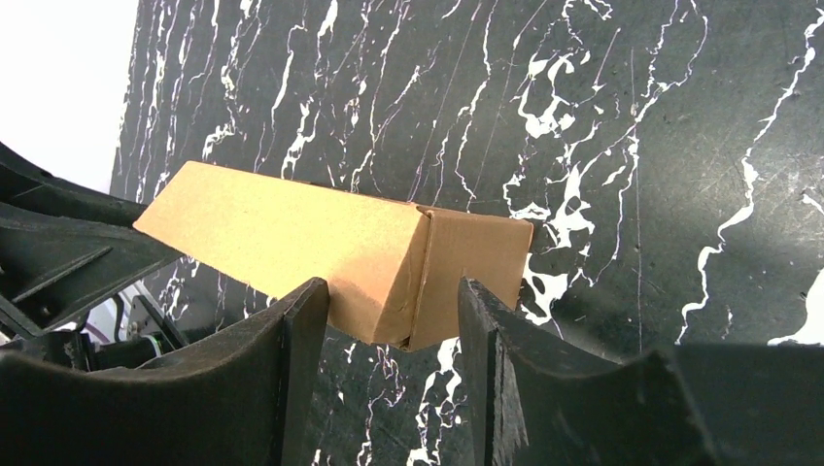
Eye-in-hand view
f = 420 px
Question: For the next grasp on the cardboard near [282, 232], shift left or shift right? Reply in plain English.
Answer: To center on the cardboard near [282, 232], the arm must translate left.

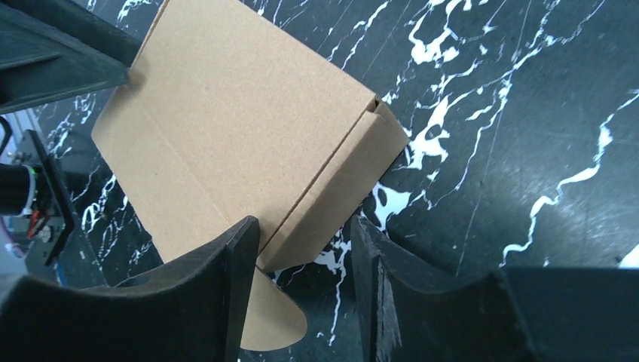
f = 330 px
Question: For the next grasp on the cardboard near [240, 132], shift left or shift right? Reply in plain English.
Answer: To center on the cardboard near [240, 132], the arm must translate left.

